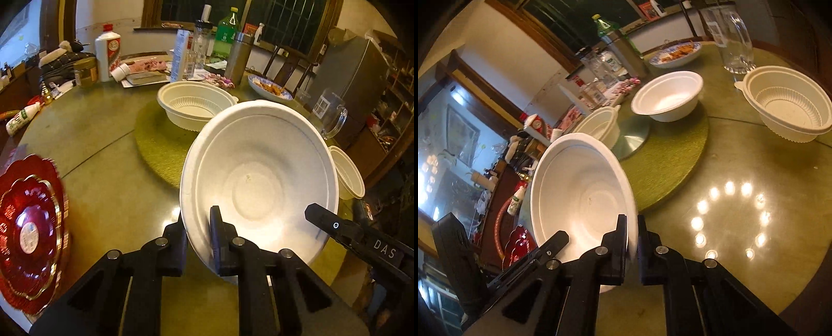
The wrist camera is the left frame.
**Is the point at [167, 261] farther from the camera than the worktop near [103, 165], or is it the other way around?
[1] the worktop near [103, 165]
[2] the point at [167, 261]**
1

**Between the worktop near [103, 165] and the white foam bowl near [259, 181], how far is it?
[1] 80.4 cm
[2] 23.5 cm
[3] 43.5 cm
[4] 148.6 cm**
2

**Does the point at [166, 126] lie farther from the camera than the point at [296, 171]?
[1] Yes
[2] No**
1

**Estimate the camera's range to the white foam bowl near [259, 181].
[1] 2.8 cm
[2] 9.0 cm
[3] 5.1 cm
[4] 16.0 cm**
4

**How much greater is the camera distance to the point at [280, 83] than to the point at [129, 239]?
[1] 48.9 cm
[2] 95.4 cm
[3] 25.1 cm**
2

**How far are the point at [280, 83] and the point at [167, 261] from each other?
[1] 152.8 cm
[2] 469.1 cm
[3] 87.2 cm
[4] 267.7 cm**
1

